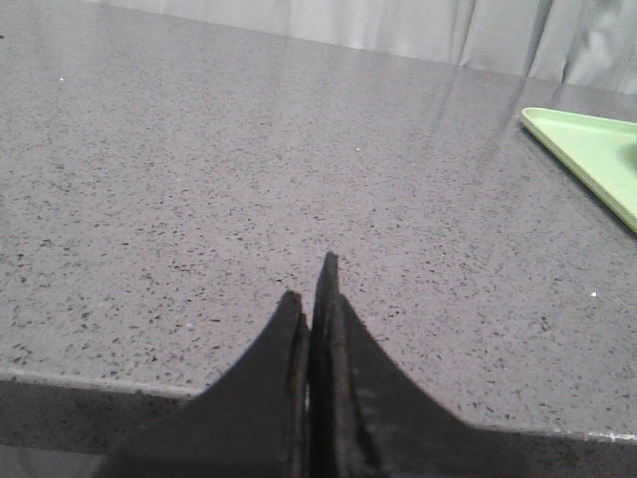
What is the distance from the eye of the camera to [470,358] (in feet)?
0.670

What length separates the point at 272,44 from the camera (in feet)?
2.196

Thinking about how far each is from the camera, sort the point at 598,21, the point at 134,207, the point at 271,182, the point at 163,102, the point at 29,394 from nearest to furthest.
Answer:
1. the point at 29,394
2. the point at 134,207
3. the point at 271,182
4. the point at 163,102
5. the point at 598,21

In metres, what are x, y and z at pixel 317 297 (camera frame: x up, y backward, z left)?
(-0.020, -0.123, 0.001)

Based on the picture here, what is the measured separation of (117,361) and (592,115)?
629mm

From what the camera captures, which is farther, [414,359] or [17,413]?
[414,359]

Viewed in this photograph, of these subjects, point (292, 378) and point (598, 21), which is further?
point (598, 21)

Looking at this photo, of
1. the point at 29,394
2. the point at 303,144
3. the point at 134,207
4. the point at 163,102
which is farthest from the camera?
the point at 163,102

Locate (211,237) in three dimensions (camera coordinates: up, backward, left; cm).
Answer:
(-1.0, -24.9, 5.5)

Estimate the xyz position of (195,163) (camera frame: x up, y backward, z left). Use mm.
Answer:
(34, -317, 80)

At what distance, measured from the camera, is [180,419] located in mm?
61

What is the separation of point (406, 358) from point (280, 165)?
178 mm

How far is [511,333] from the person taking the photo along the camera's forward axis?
0.729 ft

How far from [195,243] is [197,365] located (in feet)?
0.256

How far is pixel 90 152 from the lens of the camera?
1.006 feet

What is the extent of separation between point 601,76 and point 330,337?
2.727ft

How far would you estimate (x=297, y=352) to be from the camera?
90 millimetres

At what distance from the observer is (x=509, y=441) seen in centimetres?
17.9

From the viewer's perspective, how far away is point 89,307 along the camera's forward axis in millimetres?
194

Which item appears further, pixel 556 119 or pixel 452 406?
pixel 556 119

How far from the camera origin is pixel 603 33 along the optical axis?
2.397 feet

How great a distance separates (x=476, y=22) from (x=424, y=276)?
58.9cm

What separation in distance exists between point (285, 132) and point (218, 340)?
0.232 meters
